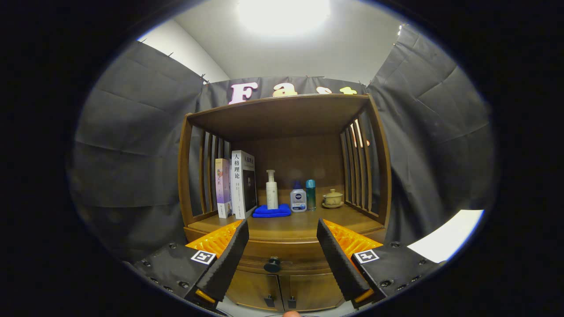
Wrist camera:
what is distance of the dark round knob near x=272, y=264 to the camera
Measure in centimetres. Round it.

25 centimetres.

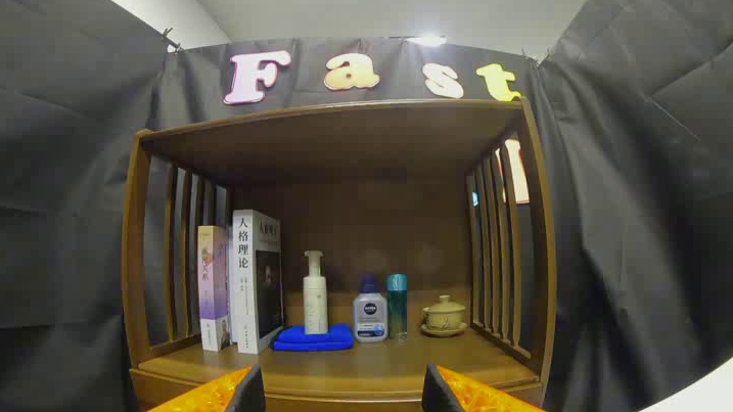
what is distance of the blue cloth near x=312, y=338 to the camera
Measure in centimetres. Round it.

50 centimetres.

